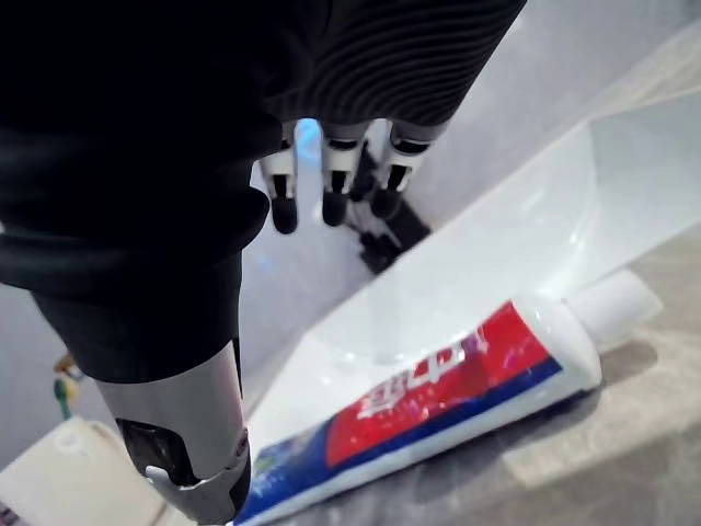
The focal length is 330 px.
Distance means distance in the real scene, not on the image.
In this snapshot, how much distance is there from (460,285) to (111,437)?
425mm

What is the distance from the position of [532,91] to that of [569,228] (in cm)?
22.1

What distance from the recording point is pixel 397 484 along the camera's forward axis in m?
0.147

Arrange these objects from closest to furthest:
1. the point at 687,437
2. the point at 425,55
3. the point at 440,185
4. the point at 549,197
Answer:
1. the point at 425,55
2. the point at 687,437
3. the point at 549,197
4. the point at 440,185

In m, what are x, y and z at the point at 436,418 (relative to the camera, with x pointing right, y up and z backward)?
(0.037, -0.056, -0.131)

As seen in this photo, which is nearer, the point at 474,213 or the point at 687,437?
the point at 687,437

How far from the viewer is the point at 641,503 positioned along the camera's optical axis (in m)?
0.086

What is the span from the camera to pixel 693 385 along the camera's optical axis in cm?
9.6

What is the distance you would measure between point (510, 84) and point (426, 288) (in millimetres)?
307

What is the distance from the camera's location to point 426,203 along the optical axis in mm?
532

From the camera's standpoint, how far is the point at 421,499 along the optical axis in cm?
13.3

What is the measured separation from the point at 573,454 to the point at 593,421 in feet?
0.044

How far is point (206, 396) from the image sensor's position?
0.246 ft

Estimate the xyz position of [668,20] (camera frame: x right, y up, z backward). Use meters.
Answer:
(0.406, 0.319, -0.390)

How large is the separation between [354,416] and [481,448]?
5.8 centimetres

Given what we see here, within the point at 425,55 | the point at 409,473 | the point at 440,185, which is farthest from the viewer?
the point at 440,185

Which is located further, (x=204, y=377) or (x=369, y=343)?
(x=369, y=343)

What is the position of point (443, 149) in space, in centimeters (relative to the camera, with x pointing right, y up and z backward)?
(15.4, 19.3, -50.3)

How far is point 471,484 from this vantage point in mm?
123

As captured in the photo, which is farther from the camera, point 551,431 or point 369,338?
point 369,338

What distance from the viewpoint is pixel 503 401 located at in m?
0.117

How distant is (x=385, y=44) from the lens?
60mm
